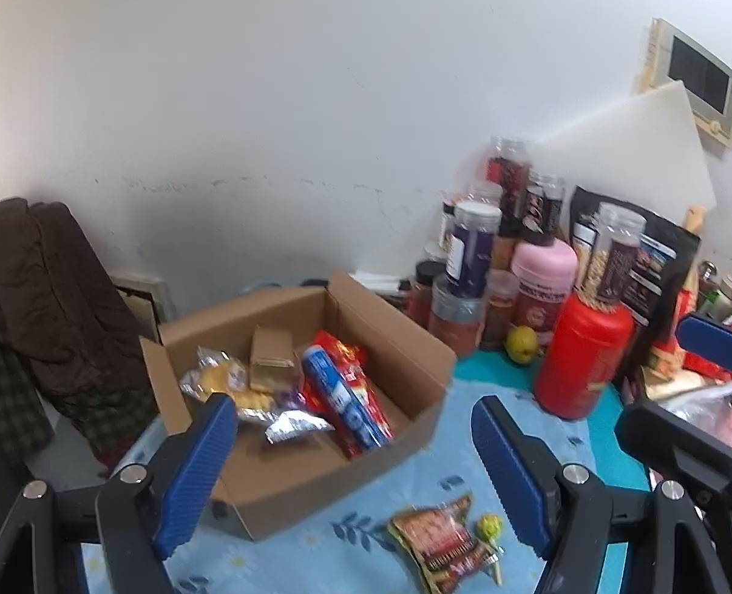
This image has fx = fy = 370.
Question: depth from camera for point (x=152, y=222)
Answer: 810 mm.

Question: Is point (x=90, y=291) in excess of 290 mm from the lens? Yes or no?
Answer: Yes

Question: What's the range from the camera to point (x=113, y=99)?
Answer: 659 mm.

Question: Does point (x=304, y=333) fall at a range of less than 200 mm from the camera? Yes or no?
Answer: No

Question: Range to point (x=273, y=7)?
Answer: 509 mm or so.

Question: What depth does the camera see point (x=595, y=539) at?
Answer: I'd say 49 mm.

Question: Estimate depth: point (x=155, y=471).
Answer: It's 66 mm away.

